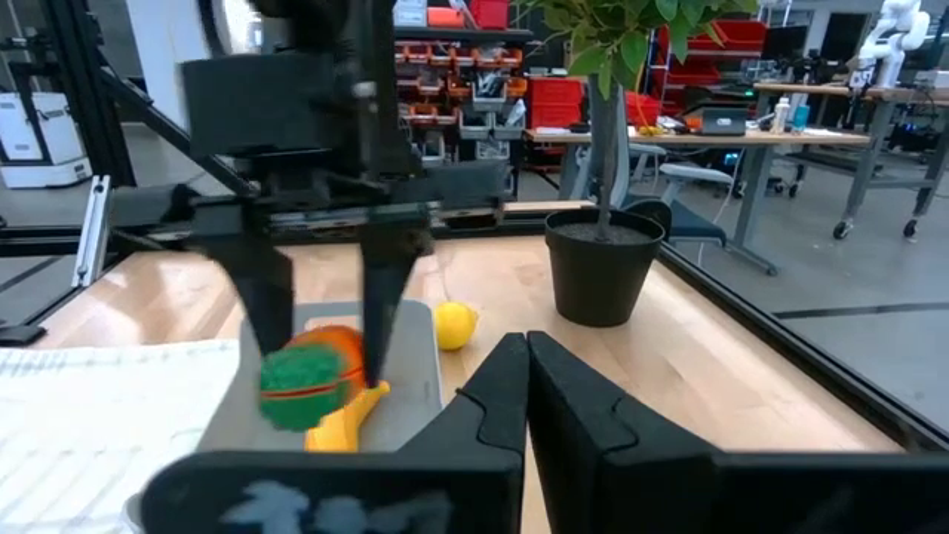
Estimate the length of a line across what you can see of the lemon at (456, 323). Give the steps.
Physical size ≈ 4.2 cm
Edges: (456, 303), (456, 349)
Size in pixels = 349 - 303 = 46 px
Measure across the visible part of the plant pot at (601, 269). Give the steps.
Physical size ≈ 9.3 cm
Edges: (552, 268), (648, 268)
Size in pixels = 648 - 552 = 96 px
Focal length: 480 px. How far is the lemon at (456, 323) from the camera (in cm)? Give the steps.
Depth = focal length × physical size / size in pixels = 480 × 4.2 / 46 = 43.8 cm
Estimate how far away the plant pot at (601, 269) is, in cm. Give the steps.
Depth = focal length × physical size / size in pixels = 480 × 9.3 / 96 = 46.5 cm
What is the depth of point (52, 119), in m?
3.41
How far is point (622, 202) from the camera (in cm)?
191.9
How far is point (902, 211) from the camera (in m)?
4.19
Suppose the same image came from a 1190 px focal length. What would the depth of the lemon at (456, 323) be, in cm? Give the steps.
Depth = focal length × physical size / size in pixels = 1190 × 4.2 / 46 = 108.7 cm
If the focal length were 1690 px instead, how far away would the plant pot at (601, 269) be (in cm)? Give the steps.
Depth = focal length × physical size / size in pixels = 1690 × 9.3 / 96 = 163.7 cm
